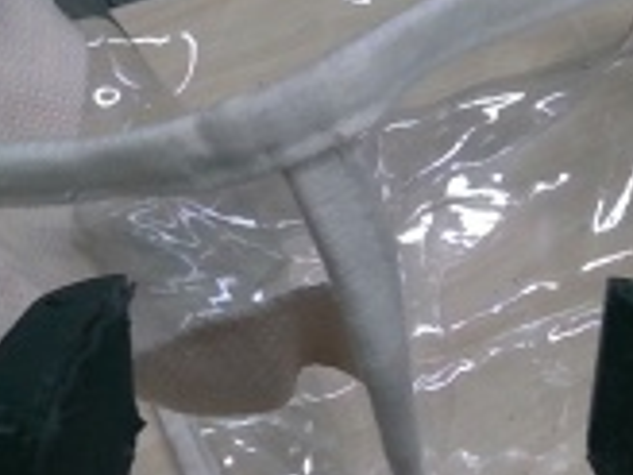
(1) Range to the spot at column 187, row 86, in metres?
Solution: It's about 0.331 m away.
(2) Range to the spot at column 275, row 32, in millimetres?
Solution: Maybe 349 mm.
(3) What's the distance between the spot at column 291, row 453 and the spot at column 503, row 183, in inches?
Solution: It's about 5.3 in.
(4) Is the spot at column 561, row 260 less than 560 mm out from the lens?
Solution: yes
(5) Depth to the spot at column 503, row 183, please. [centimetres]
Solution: Roughly 32.4 cm from the viewpoint.
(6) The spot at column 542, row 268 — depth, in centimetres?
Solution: Roughly 30.9 cm from the viewpoint.
